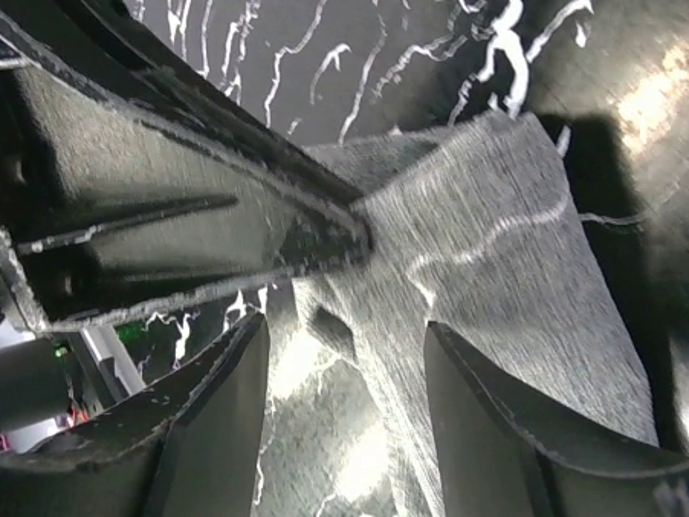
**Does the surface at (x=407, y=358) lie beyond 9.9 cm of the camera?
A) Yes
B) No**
A

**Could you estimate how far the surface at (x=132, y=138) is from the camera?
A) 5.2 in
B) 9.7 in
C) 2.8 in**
A

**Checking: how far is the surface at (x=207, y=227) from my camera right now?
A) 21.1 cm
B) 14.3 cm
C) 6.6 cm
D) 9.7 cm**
B

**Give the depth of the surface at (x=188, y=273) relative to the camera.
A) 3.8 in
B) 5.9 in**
B

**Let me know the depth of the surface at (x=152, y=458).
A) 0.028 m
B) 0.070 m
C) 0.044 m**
B

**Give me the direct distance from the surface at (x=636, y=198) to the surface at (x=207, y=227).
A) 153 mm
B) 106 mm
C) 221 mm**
B

